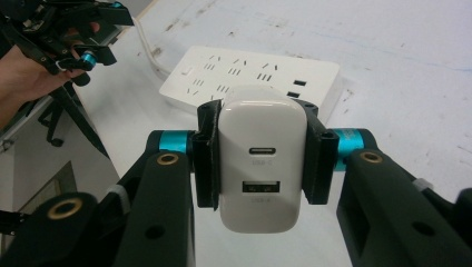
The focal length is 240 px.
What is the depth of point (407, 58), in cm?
22.4
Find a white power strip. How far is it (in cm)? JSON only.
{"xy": [214, 69], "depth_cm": 29.6}
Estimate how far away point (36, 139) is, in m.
2.178
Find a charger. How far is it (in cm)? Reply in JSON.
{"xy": [263, 118], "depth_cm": 8.8}
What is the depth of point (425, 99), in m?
0.200
